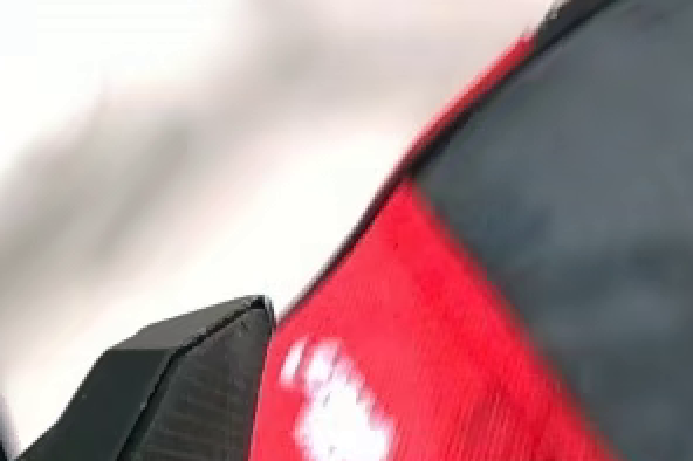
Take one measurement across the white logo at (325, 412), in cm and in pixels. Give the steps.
True size ≈ 1.7 cm
Edges: (296, 424), (370, 395)
Apparent size = √((370 - 296)² + (424 - 395)²) = 79 px
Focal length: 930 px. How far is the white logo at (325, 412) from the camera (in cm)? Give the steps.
Depth = focal length · true size / apparent size = 930 · 1.7 / 79 = 20.0 cm
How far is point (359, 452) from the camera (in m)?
0.187
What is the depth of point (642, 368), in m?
0.188
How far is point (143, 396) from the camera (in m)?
0.074
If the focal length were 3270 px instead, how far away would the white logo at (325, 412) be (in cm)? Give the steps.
Depth = focal length · true size / apparent size = 3270 · 1.7 / 79 = 70.4 cm
